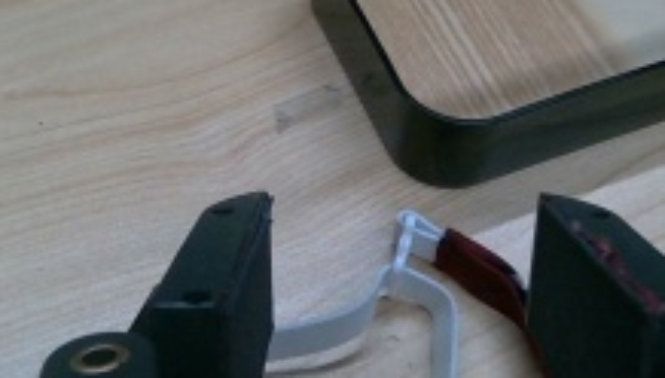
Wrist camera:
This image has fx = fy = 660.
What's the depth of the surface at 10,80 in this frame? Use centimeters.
20.0 cm from the camera.
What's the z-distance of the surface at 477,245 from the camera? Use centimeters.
Its depth is about 15.9 cm.
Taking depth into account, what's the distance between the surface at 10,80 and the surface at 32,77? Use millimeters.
Close to 6 mm.
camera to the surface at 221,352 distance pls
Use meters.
It's about 0.074 m away.
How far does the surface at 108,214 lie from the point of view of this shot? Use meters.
I'd estimate 0.177 m.
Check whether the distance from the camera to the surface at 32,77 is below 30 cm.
Yes
